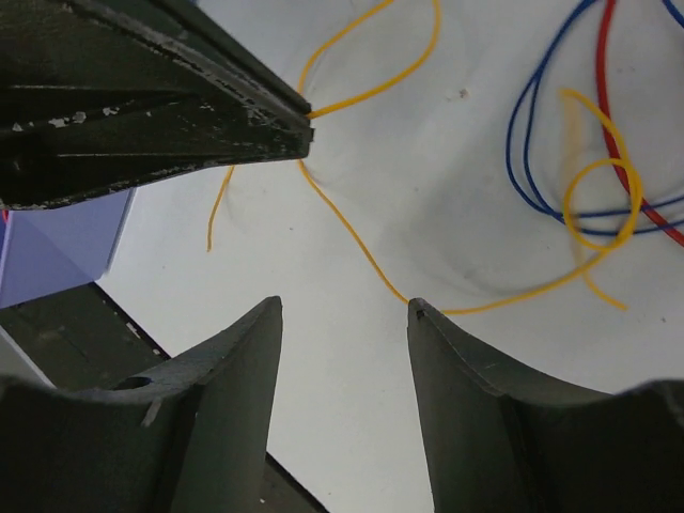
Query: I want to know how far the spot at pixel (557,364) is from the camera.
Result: approximately 19.1 centimeters
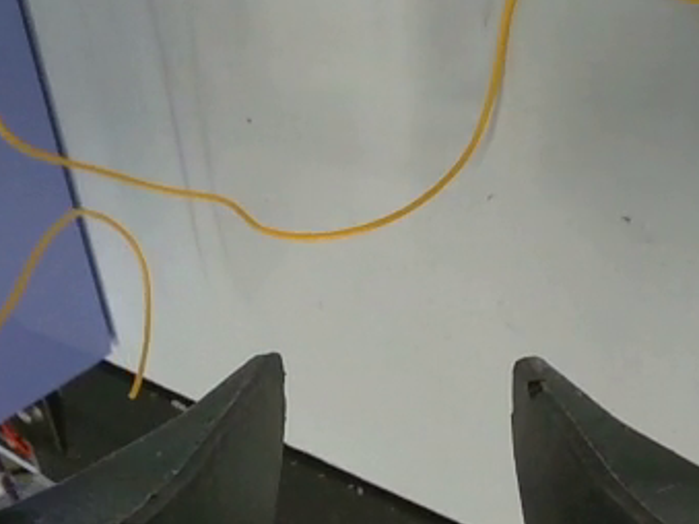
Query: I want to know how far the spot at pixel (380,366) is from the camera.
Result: approximately 28.5 centimeters
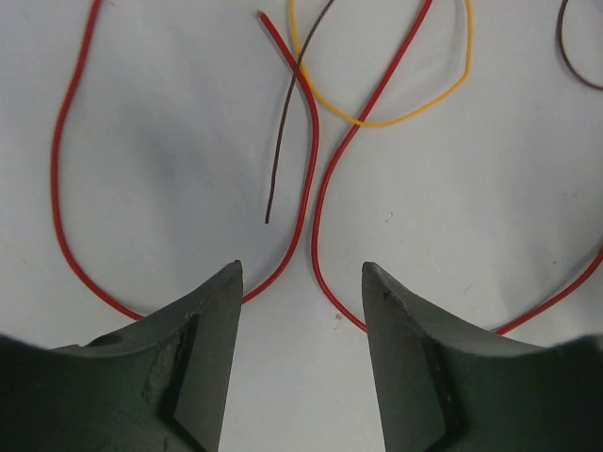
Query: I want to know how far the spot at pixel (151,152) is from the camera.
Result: approximately 18.2 centimeters
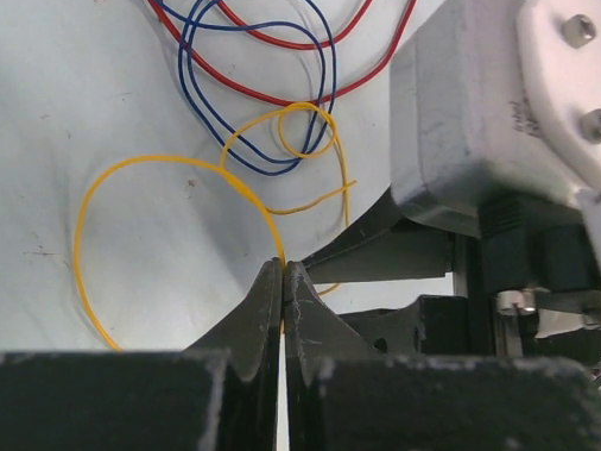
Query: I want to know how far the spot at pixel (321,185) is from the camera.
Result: approximately 26.6 centimeters
